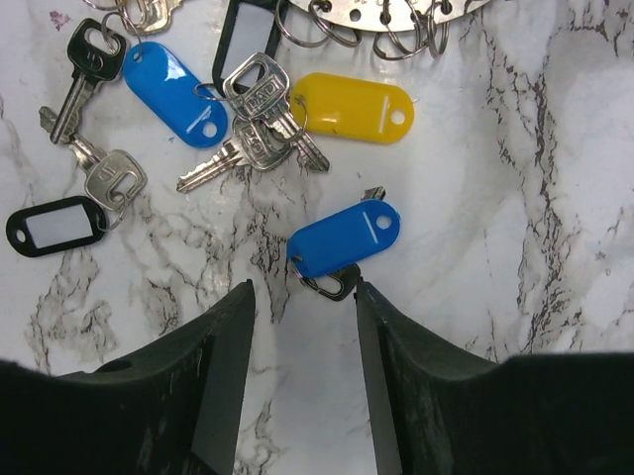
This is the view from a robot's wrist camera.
The yellow tag at [352, 107] has a depth from the camera of six inches.
The range from the camera to the blue tag at [345, 237] is six inches.
Between the spot at [187, 378] and the black tag at [54, 226], the object deeper in the scene is the black tag at [54, 226].
The spot at [79, 242] lies at roughly seven inches from the camera.
Along the camera's viewing axis, the spot at [384, 86] is six inches out.
The spot at [198, 120] appears at a camera distance of six inches.
